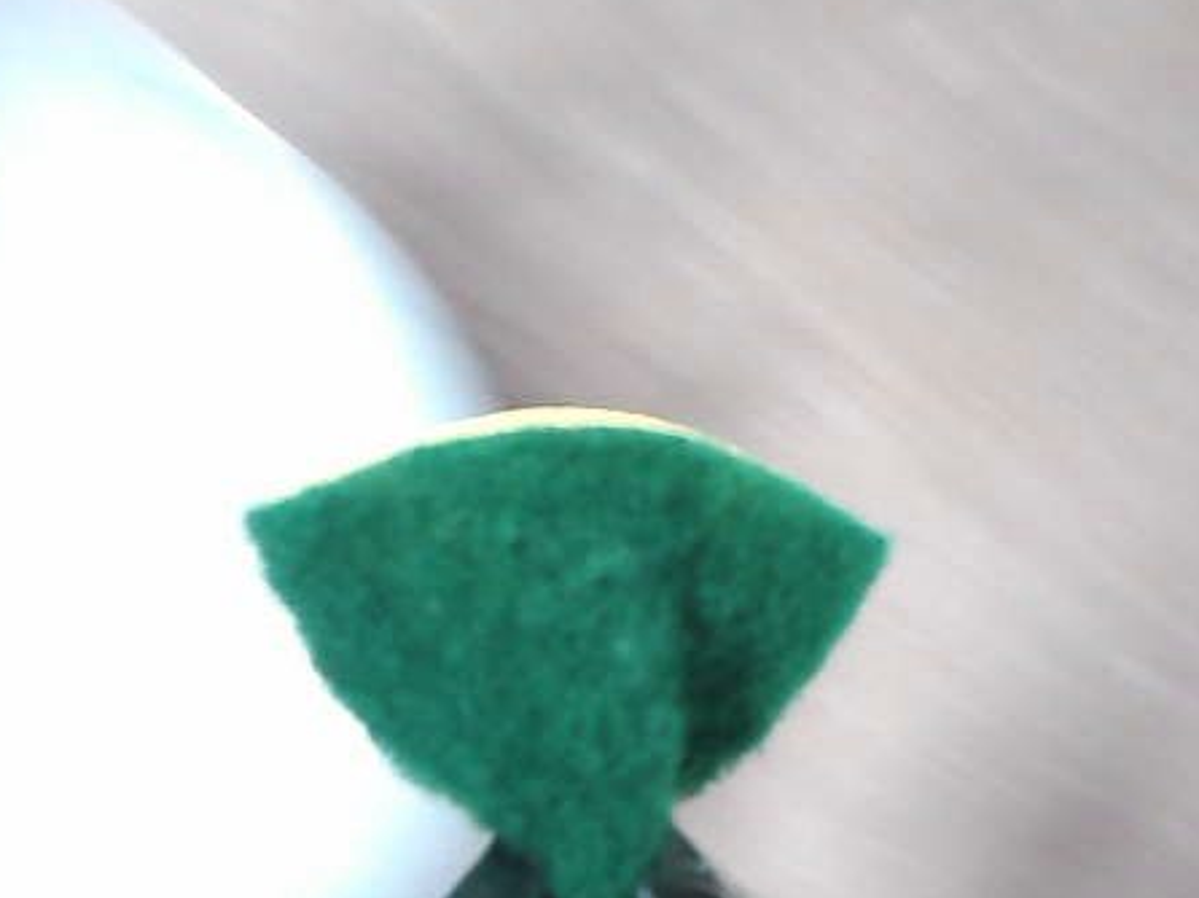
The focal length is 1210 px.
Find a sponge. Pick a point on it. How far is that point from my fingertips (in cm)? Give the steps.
Where the fingertips would meet: pixel (595, 895), depth ≈ 12.3 cm
Sponge: pixel (568, 608), depth ≈ 12.1 cm
Forward = object depth − fingertip depth = 12.1 − 12.3 = -0.2 cm
Right of the fingertips ≈ -0.3 cm
Down from the fingertips ≈ -2.9 cm
Distance = √(forward² + right² + down²) = √((-0.2)² + (-0.3)² + (-2.9)²) = 2.9 cm
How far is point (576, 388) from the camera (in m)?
0.38
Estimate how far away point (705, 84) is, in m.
0.43
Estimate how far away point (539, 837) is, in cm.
11.8
